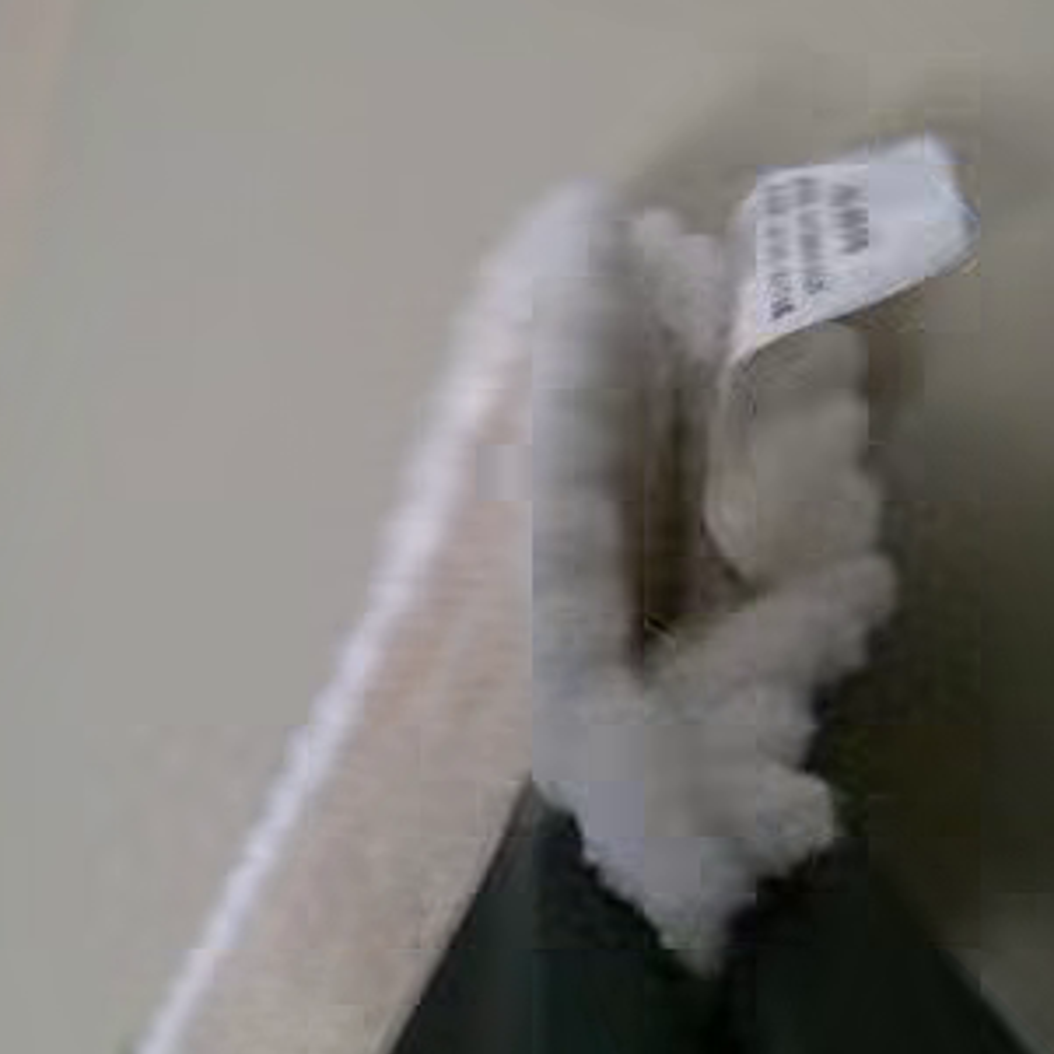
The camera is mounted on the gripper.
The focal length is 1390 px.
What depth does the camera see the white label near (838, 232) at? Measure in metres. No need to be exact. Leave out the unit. 0.10
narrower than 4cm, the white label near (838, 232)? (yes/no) yes
